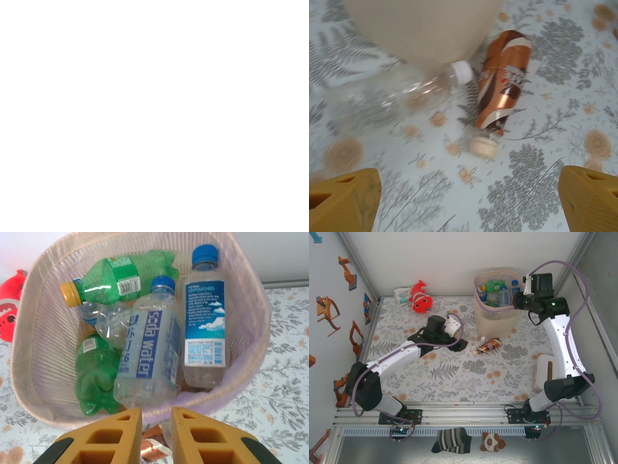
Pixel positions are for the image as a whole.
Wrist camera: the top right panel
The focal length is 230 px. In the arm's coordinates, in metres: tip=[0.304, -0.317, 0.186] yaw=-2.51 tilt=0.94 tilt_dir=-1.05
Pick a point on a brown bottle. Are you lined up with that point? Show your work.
Brown bottle: pixel (502, 86)
Where the gripper would land if lowered vertically: (448, 201)
Offset right in the image ≈ 0.058 m
Offset up in the image ≈ 0.121 m
Image right, in the arm's axes = (cos(yaw), sin(yaw)) = (cos(-2.51), sin(-2.51)) = (-0.807, -0.590)
Image up, in the arm's axes = (-sin(yaw), cos(yaw)) = (0.590, -0.807)
Move = offset right * image right + offset up * image up = 0.058 * (-0.807, -0.590) + 0.121 * (0.590, -0.807) = (0.025, -0.132) m
New position = tip + move = (0.304, -0.317) + (0.025, -0.132) = (0.329, -0.449) m
Distance to move = sqrt(0.025^2 + (-0.132)^2) = 0.134 m
Lined up (within 0.02 m)? 0.134 >= 0.02, so no
